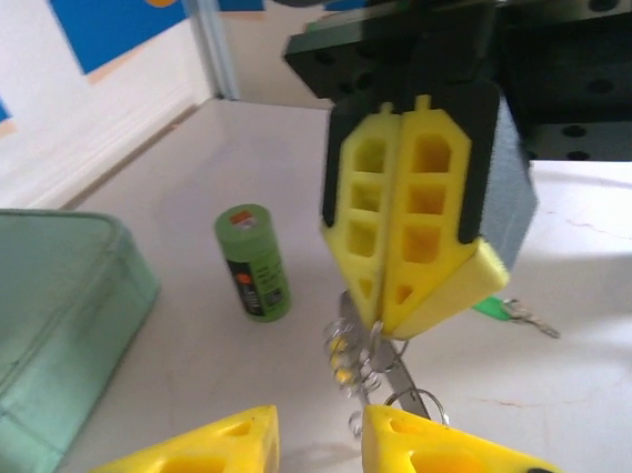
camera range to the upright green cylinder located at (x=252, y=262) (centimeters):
36.8
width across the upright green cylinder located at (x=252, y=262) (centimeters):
4.6
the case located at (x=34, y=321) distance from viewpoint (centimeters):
33.9
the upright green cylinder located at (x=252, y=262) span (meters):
0.113
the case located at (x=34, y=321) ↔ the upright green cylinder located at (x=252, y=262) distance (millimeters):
176
